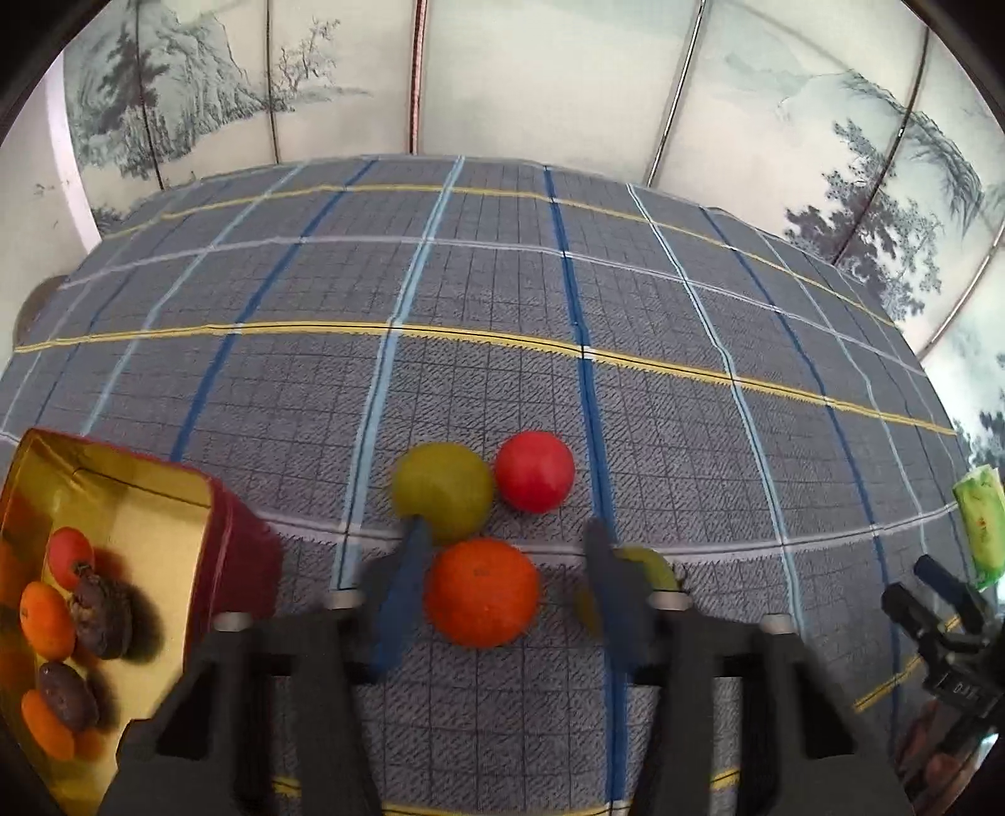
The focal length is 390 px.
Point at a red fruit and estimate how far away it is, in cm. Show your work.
Location: (534, 471)
Endpoints: (534, 430), (534, 514)
Apparent size = 514 - 430 = 84 px
Physical size ≈ 3.1 cm
Distance = focal length * physical size / apparent size = 390 * 3.1 / 84 = 14.4 cm
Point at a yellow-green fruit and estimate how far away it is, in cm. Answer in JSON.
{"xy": [443, 493], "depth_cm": 12.4}
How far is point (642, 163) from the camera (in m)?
0.625
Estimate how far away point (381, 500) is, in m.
0.147
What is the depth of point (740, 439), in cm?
18.9
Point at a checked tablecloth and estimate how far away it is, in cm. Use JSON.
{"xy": [503, 351], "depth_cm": 20.1}
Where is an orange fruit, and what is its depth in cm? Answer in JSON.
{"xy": [483, 591], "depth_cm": 10.7}
